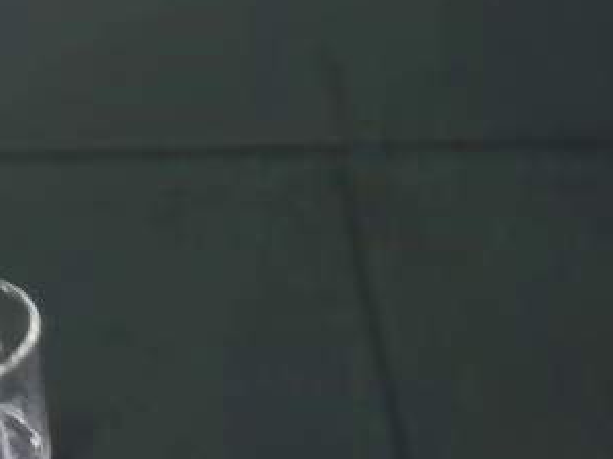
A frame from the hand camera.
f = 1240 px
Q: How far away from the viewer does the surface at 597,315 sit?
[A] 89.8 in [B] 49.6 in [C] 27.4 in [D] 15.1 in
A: [C] 27.4 in
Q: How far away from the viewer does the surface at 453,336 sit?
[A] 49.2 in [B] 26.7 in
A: [B] 26.7 in
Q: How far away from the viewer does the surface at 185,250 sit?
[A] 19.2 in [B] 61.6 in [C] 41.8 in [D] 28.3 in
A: [D] 28.3 in
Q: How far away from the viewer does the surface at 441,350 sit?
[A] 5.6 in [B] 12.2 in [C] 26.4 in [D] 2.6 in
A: [C] 26.4 in
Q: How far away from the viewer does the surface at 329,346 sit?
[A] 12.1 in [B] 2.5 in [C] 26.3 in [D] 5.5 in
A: [C] 26.3 in
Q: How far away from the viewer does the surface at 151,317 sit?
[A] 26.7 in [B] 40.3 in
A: [A] 26.7 in
